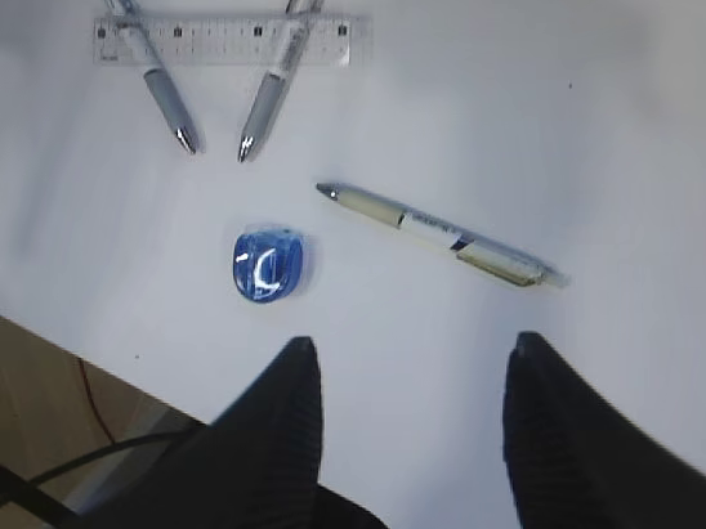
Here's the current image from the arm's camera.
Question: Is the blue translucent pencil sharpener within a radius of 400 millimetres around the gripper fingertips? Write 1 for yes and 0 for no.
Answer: 1

